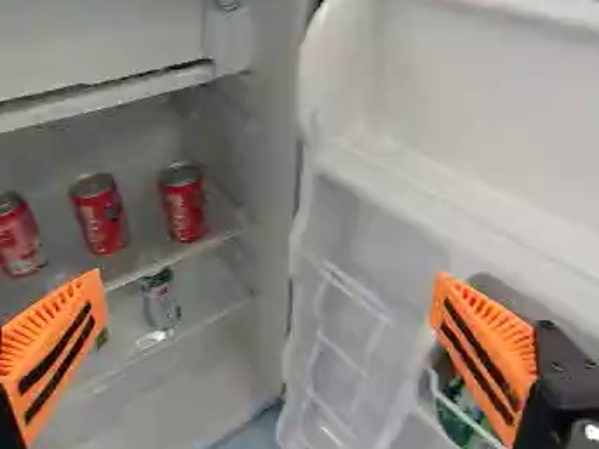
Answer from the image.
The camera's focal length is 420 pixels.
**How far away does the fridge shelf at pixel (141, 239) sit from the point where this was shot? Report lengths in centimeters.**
60.4 cm.

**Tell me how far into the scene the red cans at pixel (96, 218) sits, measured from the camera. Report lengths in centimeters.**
50.9 cm.

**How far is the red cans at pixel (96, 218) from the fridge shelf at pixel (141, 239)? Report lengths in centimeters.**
10.2 cm.

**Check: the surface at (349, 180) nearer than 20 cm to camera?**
Nope.

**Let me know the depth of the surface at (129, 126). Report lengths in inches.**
27.0 in.

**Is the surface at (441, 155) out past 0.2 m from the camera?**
Yep.

